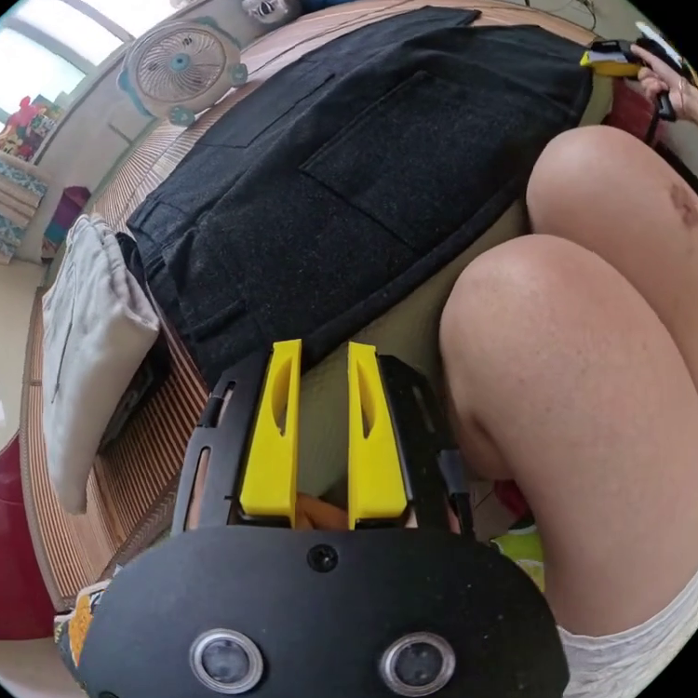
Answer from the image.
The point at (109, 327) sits 6.5 inches from the camera.
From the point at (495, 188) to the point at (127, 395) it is 17.2 inches.
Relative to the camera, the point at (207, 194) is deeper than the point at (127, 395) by 2.6 inches.
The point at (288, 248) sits 9.1 inches from the camera.
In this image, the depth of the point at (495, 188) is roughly 8.0 inches.
